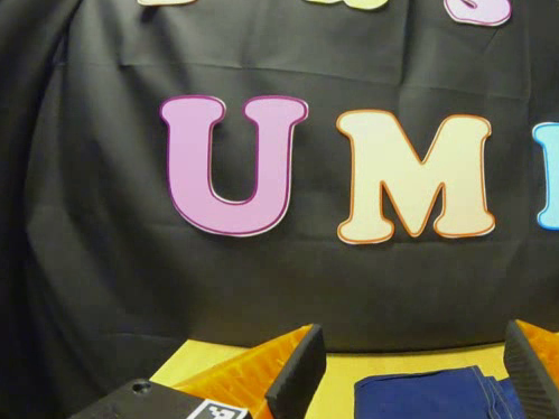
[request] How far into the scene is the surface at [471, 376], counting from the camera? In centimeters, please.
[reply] The camera is 50.1 centimeters from the surface at [471, 376].
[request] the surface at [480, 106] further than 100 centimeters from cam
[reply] no
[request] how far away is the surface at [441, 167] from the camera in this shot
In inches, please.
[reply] I'd estimate 27.9 inches.
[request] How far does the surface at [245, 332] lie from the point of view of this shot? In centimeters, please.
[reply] Close to 81.5 centimeters.
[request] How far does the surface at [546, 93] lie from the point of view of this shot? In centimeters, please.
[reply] 69.0 centimeters.
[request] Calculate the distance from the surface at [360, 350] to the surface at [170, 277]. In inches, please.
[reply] Looks like 18.6 inches.
